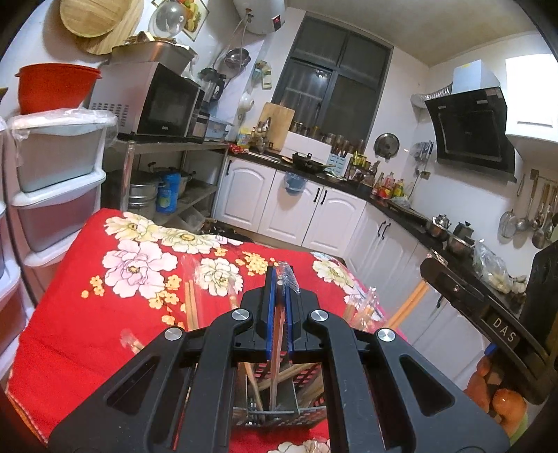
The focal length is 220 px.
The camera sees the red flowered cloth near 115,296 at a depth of twenty-eight centimetres.
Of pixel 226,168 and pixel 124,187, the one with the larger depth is pixel 226,168.
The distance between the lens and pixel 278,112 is two hundred centimetres.
